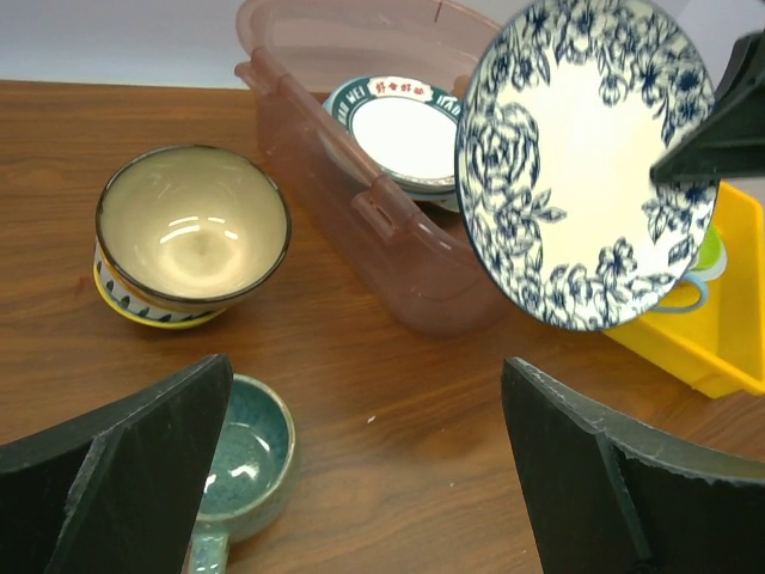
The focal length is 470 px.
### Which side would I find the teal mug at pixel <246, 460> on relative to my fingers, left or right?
left

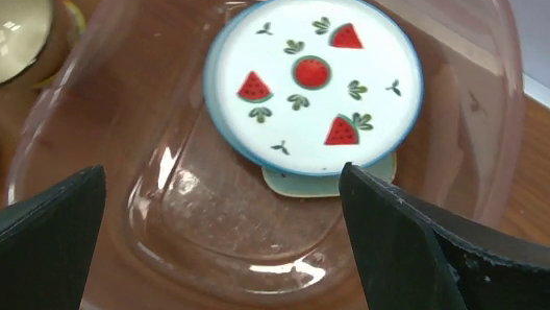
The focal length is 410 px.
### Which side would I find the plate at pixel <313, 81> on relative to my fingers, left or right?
right

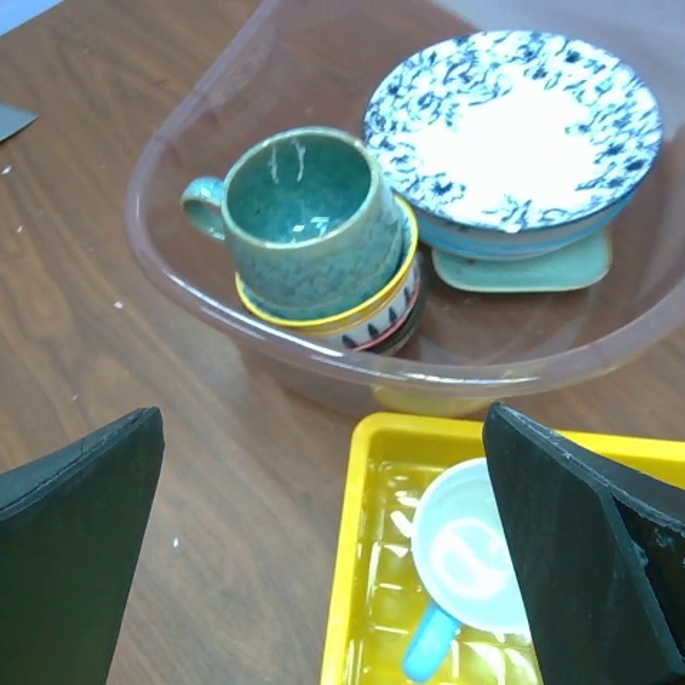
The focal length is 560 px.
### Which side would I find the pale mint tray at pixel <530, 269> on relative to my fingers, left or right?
right

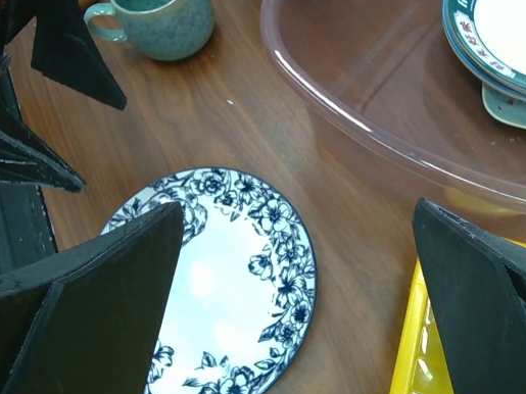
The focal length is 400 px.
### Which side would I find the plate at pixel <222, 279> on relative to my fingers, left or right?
left

